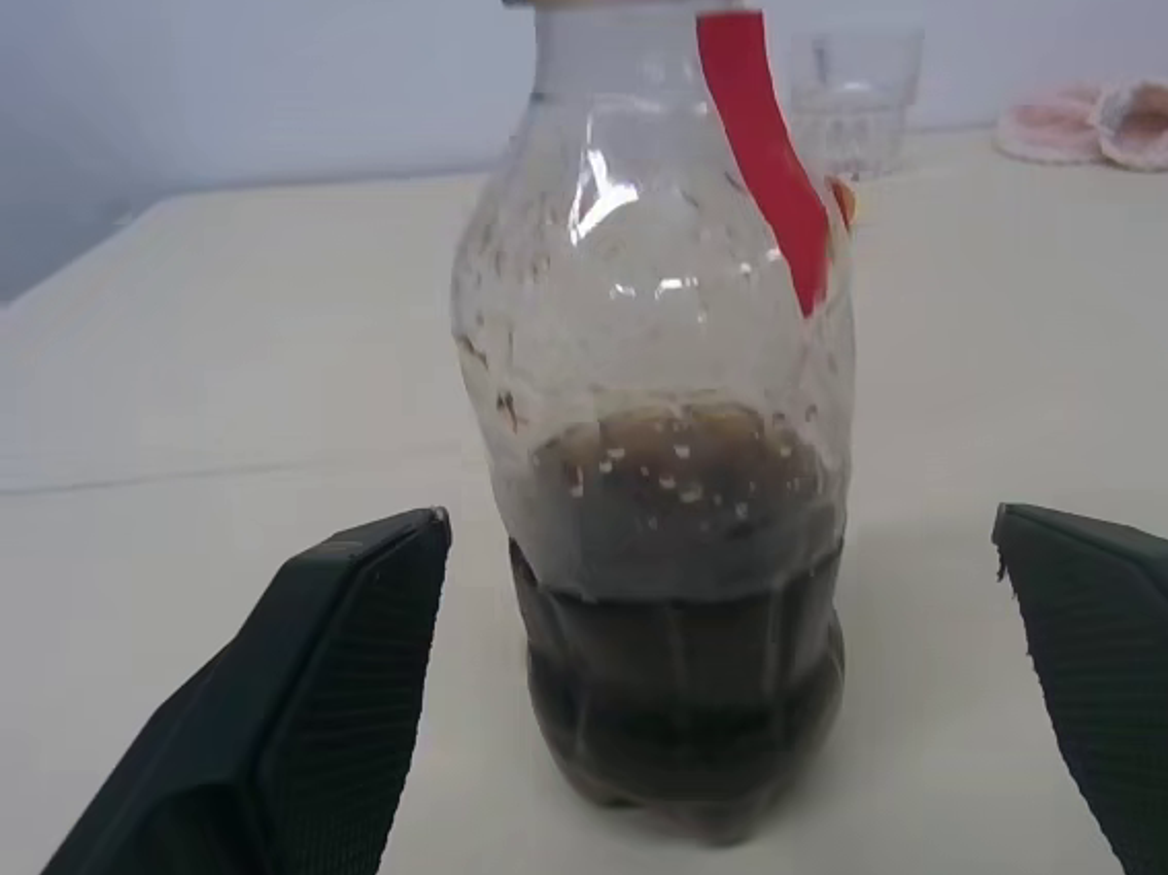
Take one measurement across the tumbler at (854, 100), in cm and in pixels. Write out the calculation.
True span ≈ 7.5 cm
Endpoints: (790, 96), (909, 105)
Span in the image = sqrt((909 - 790)^2 + (105 - 96)^2) = 119 px
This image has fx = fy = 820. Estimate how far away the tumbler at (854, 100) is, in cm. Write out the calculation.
Distance from the camera = focal length * true span / span in the image = 820 * 7.5 / 119 = 51.7 cm
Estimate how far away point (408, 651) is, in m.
0.09
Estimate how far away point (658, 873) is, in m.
0.15
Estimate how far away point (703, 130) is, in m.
0.11
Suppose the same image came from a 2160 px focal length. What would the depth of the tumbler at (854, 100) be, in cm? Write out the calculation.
Distance from the camera = focal length * true span / span in the image = 2160 * 7.5 / 119 = 136.1 cm
